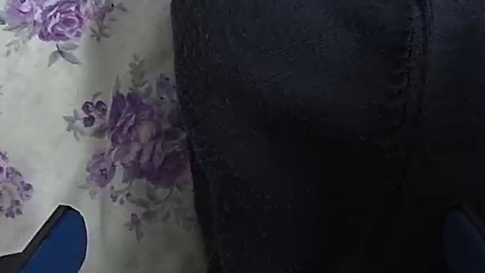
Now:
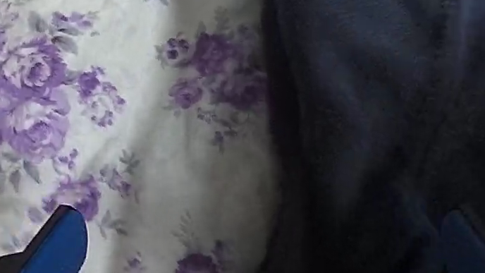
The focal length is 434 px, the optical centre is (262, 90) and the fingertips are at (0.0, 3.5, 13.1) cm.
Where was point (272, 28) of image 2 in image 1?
[180, 79]
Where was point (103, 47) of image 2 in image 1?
[6, 127]
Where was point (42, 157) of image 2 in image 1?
out of view
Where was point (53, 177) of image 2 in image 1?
out of view
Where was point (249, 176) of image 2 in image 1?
[173, 263]
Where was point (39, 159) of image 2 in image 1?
out of view
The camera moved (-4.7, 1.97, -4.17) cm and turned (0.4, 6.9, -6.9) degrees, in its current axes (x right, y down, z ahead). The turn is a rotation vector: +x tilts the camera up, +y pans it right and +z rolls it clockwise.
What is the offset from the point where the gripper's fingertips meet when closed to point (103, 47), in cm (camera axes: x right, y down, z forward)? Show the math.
Match in image 1: (6, 127)
Lens distortion: too large to triangulate
Depth ≈ 17.0 cm
Right of the camera ≈ -6.6 cm
Down from the camera ≈ -1.8 cm
From the fingertips = (right, down, depth) - fingertips = (-6.6, -1.8, 17.0) - (0.0, 3.5, 13.1) = (-6.6, -5.3, 3.9) cm
Is that point where the fingertips would close? no
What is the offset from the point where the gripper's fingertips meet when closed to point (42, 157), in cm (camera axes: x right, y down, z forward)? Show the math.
Match in image 1: out of view, so can't triangulate
Depth ≈ 14.3 cm
Right of the camera ≈ -8.1 cm
Down from the camera ≈ 2.5 cm
From the fingertips = (right, down, depth) - fingertips = (-8.1, 2.5, 14.3) - (0.0, 3.5, 13.1) = (-8.1, -1.0, 1.2) cm
Is that point where the fingertips would close? no
